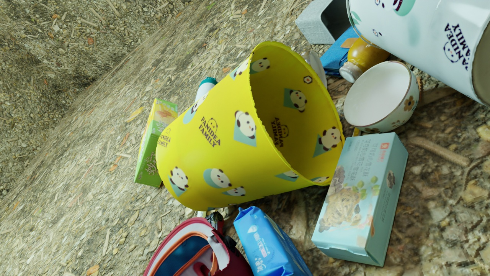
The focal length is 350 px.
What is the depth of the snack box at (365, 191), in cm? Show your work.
Edges: (374, 133), (345, 260)
Real span ≈ 17.1 cm
Span in pixels = √((374 - 345)² + (260 - 133)²) = 130 px
Depth = focal length × real span / span in pixels = 350 × 17.1 / 130 = 46.0 cm
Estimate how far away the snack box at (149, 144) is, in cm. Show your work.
Edges: (165, 101), (146, 184)
Real span ≈ 23.4 cm
Span in pixels = √((165 - 146)² + (184 - 101)²) = 85 px
Depth = focal length × real span / span in pixels = 350 × 23.4 / 85 = 96.4 cm
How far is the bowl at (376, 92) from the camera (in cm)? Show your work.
Edges: (345, 97), (419, 97)
Real span ≈ 11.2 cm
Span in pixels = 419 - 345 = 74 px
Depth = focal length × real span / span in pixels = 350 × 11.2 / 74 = 53.0 cm
